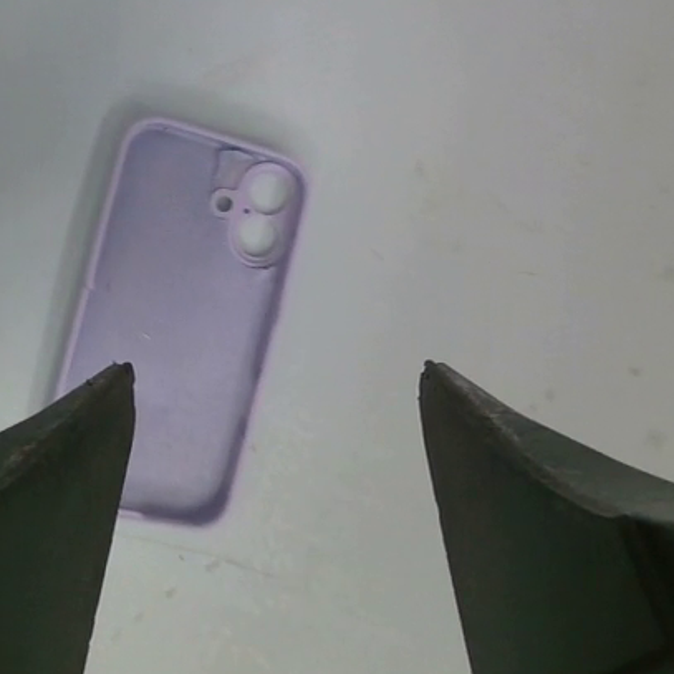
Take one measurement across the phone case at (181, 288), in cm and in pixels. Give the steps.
Physical size ≈ 15.2 cm
Opposite edges: (124, 509), (221, 135)
Size in the image = √((221 - 124)² + (509 - 135)²) = 386 px
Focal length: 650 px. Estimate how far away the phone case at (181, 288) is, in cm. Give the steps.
Depth = focal length · physical size / size in the image = 650 · 15.2 / 386 = 25.6 cm
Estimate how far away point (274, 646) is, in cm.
27.0
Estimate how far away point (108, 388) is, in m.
0.129
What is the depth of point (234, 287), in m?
0.260
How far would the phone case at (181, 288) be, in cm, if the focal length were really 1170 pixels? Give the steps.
Depth = focal length · physical size / size in the image = 1170 · 15.2 / 386 = 46.1 cm
